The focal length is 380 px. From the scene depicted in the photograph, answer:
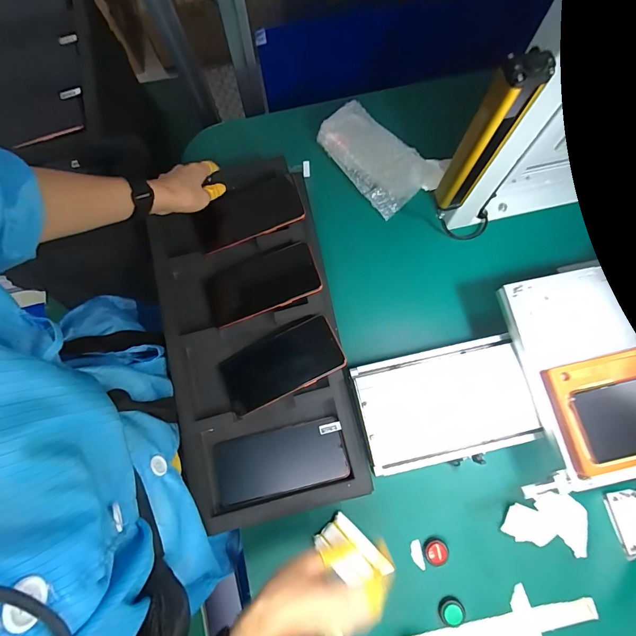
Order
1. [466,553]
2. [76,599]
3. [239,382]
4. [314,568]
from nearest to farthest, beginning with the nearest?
[76,599] < [314,568] < [466,553] < [239,382]

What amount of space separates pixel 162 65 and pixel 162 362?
1324 millimetres

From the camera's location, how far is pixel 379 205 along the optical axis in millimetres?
584

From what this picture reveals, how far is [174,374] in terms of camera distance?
50.2cm

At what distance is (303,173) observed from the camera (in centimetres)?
62.2

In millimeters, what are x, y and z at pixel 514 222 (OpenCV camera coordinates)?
(303, -147, 583)

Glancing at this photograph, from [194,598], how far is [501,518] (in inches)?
15.77

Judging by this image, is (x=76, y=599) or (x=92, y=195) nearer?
(x=76, y=599)

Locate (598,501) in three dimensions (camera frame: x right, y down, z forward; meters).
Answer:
(0.366, 0.239, 0.494)

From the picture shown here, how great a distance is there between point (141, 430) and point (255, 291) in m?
0.226

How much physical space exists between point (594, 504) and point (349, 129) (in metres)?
0.636

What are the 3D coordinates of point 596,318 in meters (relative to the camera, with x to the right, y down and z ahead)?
(0.331, 0.001, 0.449)

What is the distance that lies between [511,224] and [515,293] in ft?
0.611

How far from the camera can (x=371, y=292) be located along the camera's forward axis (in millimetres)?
606

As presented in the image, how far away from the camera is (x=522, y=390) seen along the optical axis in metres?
0.458

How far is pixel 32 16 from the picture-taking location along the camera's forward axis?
0.551 m

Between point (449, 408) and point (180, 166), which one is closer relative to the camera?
point (449, 408)

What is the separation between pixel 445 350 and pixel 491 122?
264mm

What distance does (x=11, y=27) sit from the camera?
21.82 inches

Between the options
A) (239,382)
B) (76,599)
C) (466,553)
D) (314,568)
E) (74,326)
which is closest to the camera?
(76,599)

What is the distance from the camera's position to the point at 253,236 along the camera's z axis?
53.6cm

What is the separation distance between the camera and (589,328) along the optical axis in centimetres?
44.8
